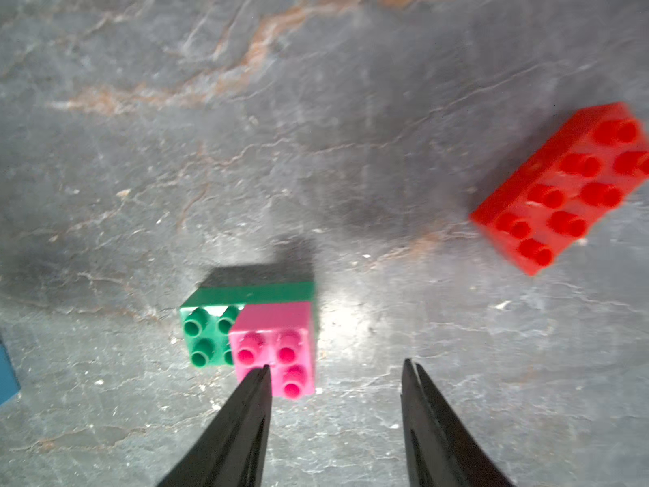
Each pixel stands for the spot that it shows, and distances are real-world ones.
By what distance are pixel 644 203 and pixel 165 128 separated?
0.23 m

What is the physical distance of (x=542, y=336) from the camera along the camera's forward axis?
149 millimetres

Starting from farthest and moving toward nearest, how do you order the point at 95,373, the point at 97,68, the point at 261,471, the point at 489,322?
the point at 95,373 > the point at 489,322 > the point at 97,68 > the point at 261,471

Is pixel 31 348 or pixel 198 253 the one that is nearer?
pixel 198 253

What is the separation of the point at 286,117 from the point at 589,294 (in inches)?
7.02

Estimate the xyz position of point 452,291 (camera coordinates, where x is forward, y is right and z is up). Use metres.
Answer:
(0.144, 0.069, -0.024)

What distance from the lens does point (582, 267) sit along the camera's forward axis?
13.8 cm

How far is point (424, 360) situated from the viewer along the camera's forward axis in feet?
0.52

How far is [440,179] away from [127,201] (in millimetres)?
155

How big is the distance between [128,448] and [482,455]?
22.3 cm

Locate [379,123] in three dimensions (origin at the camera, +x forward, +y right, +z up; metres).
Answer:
(0.123, 0.025, 0.052)

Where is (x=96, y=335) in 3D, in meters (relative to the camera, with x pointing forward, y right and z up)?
(0.163, -0.132, -0.049)

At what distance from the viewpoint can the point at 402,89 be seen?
0.12m

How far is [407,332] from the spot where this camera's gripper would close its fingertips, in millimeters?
71

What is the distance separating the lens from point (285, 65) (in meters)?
0.12

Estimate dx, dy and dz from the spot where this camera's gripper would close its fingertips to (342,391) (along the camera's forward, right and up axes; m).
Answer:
(0.070, 0.008, -0.035)

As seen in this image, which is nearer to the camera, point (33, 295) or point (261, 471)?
point (261, 471)

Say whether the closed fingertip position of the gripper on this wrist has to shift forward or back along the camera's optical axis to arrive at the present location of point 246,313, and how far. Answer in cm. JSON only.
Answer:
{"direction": "forward", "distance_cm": 2.9}

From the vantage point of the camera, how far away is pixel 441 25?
4.39 inches

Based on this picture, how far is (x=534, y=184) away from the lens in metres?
0.11

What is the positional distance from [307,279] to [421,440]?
0.08 metres

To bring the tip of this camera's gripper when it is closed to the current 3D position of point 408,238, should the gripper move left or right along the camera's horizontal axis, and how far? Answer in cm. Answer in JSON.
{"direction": "right", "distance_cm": 3.9}

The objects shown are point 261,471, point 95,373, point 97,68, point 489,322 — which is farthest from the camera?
point 95,373

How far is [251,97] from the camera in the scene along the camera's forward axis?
0.404 feet

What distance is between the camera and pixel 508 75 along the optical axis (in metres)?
0.12

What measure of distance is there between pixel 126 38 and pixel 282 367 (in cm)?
14.9
